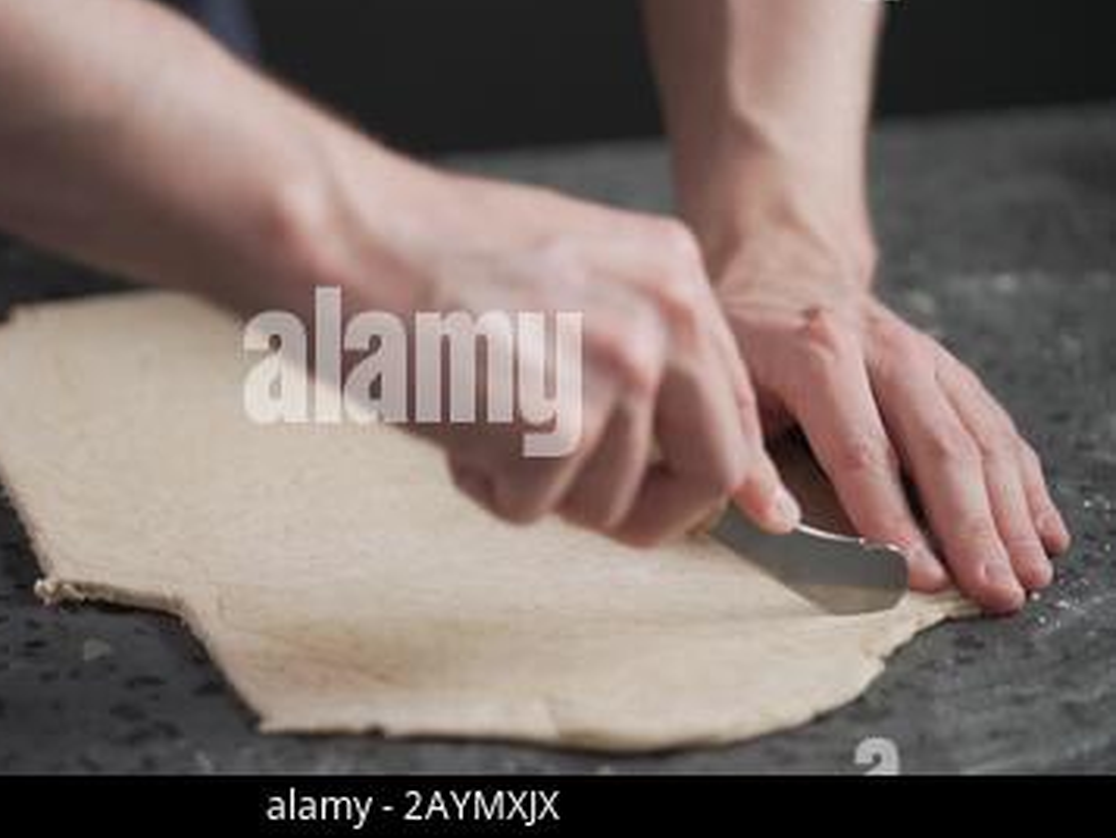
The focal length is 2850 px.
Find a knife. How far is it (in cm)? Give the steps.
Pixel: (820, 564)
Opposite edges: (711, 530), (904, 592)
Span in pixels = sqrt((904 - 711)^2 + (592 - 530)^2) = 203 px
True span: about 6.9 cm
Distance from the camera = focal length * true span / span in pixels = 2850 * 6.9 / 203 = 96.9 cm
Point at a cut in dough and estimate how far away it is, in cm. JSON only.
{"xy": [367, 558], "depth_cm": 101.1}
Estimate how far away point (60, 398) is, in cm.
115.3
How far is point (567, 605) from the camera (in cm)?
97.6
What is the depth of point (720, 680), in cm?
92.2
